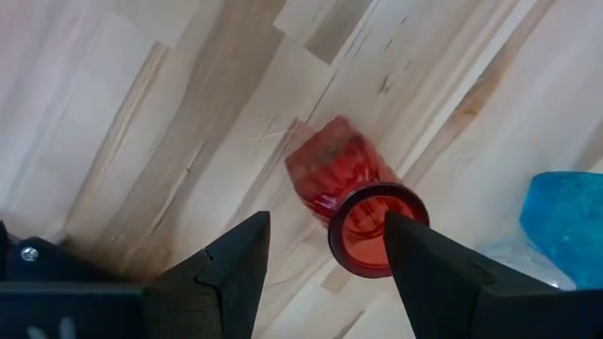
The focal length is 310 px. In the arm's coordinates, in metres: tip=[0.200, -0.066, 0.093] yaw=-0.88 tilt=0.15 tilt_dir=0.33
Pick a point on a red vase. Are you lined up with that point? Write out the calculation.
Red vase: pixel (344, 192)
Going straight down, the gripper lands at: (329, 219)
Offset right in the picture ≈ 0.008 m
Offset up in the picture ≈ 0.006 m
Picture right, in the arm's axes = (cos(yaw), sin(yaw)) = (cos(-0.88), sin(-0.88)) = (0.637, -0.771)
Picture up, in the arm's axes = (-sin(yaw), cos(yaw)) = (0.771, 0.637)
Move = offset right × picture right + offset up × picture up = 0.008 × (0.637, -0.771) + 0.006 × (0.771, 0.637) = (0.010, -0.002) m
Goal = tip + move = (0.200, -0.066) + (0.010, -0.002) = (0.210, -0.068) m
Distance to move = √(0.010² + (-0.002)²) = 0.010 m
Lined up (within 0.02 m)? 0.010 < 0.02, so yes
